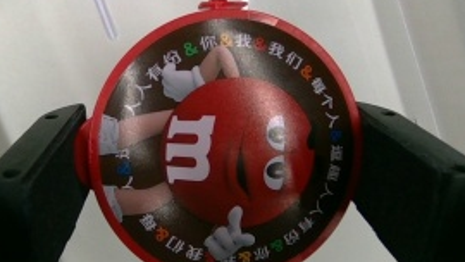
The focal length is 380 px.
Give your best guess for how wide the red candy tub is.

57 mm

